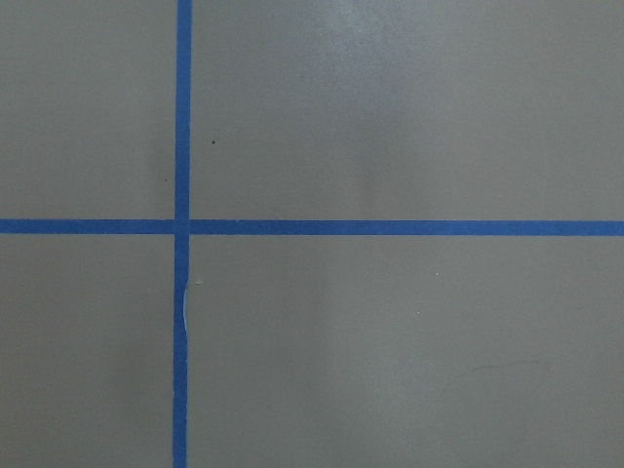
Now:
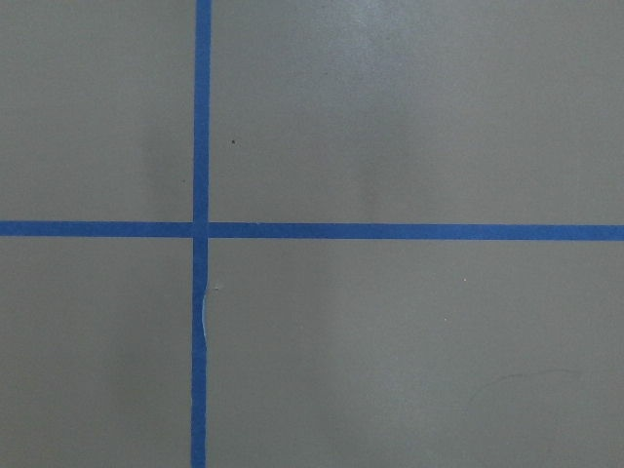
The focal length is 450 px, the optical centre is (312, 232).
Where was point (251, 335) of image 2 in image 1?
[231, 329]
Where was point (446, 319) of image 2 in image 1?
[419, 312]
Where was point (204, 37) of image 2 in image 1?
[185, 42]
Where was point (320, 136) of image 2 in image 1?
[297, 137]
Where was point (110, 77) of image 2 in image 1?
[95, 81]
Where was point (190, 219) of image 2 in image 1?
[172, 217]
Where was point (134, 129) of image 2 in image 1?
[118, 130]
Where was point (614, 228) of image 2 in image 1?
[581, 224]
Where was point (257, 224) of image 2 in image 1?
[237, 221]
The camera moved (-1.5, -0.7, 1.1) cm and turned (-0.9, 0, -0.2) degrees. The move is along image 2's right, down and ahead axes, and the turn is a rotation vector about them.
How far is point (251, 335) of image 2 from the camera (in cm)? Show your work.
In image 1: (231, 329)
Lens distortion: small
Without the rotation = (231, 329) rotated by (0.9, 0, 0.2) degrees = (231, 321)
Disparity in x = 231 − 251 = -20 px
Pixels from centre = 231 − 312 = -81 px
Depth = (focal length × move right − pixels from centre × move ahead) ÷ disparity = (450 × (-1.5) − (-81) × 1.1) ÷ (-20) = (-675 − (-89.1)) ÷ (-20) = -585.9 ÷ (-20) = 29.3 cm
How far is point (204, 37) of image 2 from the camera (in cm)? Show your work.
In image 1: (185, 42)
Lens distortion: small
Without the rotation = (185, 42) rotated by (0.9, 0, 0.2) degrees = (185, 33)
Disparity in x = 185 − 204 = -19 px
Pixels from centre = 185 − 312 = -127 px
Depth = (focal length × move right − pixels from centre × move ahead) ÷ disparity = (450 × (-1.5) − (-127) × 1.1) ÷ (-19) = (-675 − (-139.7)) ÷ (-19) = -535.3 ÷ (-19) = 28.2 cm
